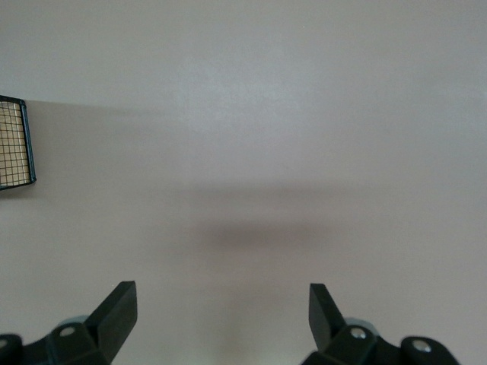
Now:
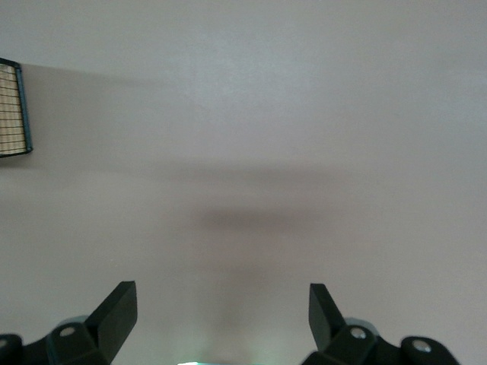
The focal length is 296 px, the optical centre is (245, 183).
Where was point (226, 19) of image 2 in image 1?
[215, 49]
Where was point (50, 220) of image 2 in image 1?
[53, 247]
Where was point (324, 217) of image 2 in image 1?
[322, 234]
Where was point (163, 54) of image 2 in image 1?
[157, 84]
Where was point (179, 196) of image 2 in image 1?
[177, 219]
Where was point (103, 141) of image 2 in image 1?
[102, 169]
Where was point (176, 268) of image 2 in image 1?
[176, 291]
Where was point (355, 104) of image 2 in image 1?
[345, 122]
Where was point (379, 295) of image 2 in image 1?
[384, 313]
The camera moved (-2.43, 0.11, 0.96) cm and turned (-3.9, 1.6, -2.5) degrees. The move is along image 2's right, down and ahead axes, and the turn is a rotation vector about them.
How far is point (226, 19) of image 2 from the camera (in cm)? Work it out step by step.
Match in image 1: (215, 49)
Lens distortion: small
Corrected for the turn = (215, 49) rotated by (3.9, -1.6, 2.5) degrees = (212, 22)
Parallax in x = 212 − 226 = -14 px
Pixels from centre = 212 − 245 = -33 px
Depth = (focal length × move right − pixels from centre × move ahead) ÷ parallax = (296 × (-2.43) − (-33) × 0.96) ÷ (-14) = (-719.28 − (-31.68)) ÷ (-14) = -687.6 ÷ (-14) = 49.1 cm
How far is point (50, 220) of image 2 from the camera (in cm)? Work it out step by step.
Match in image 1: (53, 247)
Lens distortion: small
Corrected for the turn = (53, 247) rotated by (3.9, -1.6, 2.5) degrees = (41, 219)
Parallax in x = 41 − 50 = -9 px, too small to triangulate
Estimated depth ≈ 57.4 cm
